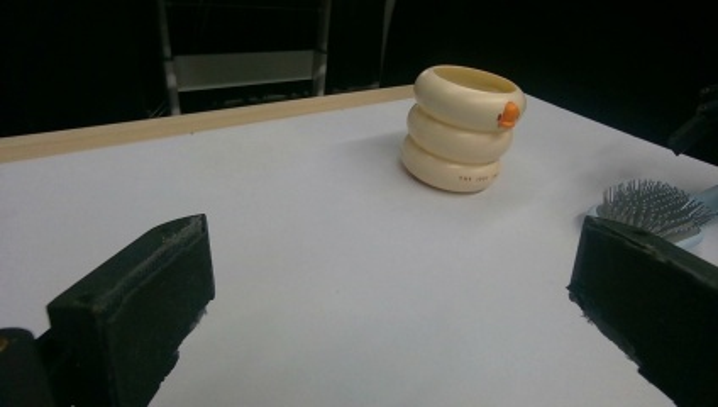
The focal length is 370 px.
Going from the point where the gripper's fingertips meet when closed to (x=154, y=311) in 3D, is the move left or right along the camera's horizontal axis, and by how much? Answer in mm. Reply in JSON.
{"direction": "left", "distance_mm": 46}

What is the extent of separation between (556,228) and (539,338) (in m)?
0.141

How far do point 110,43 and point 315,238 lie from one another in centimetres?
126.2

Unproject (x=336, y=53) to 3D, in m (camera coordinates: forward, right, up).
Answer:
(2.299, -0.133, 0.937)

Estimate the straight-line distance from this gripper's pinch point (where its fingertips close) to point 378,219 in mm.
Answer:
188

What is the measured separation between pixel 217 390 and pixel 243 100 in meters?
2.081

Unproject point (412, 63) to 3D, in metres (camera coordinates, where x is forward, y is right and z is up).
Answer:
(1.648, 0.247, 0.625)

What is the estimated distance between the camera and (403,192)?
34.2 centimetres

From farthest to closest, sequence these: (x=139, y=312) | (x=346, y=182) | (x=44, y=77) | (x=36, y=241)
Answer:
(x=44, y=77)
(x=346, y=182)
(x=36, y=241)
(x=139, y=312)

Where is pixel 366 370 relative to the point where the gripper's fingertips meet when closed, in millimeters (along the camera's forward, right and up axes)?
(77, -6, -80)

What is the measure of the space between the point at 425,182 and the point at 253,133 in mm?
191

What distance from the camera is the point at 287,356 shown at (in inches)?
7.46

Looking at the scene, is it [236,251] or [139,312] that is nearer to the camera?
[139,312]

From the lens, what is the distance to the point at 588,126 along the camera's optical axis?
1.971ft

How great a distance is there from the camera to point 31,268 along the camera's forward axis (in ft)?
0.682

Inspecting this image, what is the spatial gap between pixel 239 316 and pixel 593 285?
17.7 centimetres

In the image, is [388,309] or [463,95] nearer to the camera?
[388,309]

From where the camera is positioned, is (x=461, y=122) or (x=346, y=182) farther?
(x=346, y=182)

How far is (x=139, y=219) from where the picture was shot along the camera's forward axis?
0.255m

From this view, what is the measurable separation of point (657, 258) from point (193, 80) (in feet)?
5.814

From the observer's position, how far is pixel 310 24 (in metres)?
1.855

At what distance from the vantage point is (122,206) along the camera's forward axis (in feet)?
0.869

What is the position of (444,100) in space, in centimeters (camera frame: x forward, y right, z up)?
(31.0, 7.4, 8.6)

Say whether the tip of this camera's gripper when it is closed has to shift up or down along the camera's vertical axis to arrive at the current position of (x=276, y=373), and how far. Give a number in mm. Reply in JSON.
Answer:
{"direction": "down", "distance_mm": 78}

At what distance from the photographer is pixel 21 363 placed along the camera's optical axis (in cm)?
4.4

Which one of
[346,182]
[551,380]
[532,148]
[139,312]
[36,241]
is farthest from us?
[532,148]

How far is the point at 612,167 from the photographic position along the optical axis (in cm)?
47.1
